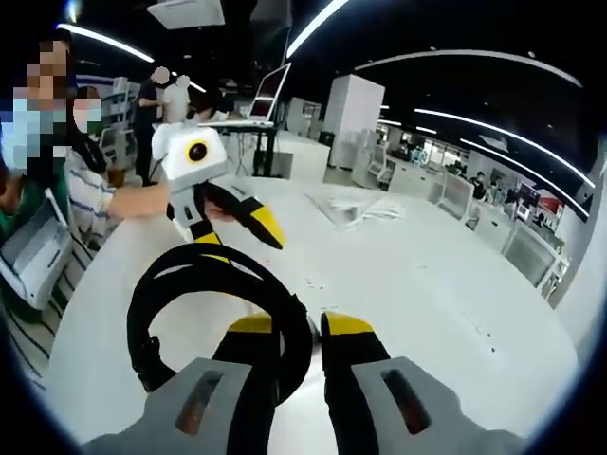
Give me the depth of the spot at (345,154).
Close to 421.6 cm.
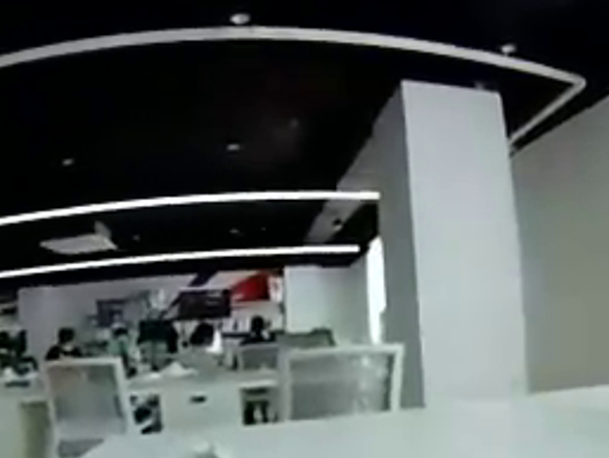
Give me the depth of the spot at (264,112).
Close to 377.6 cm.
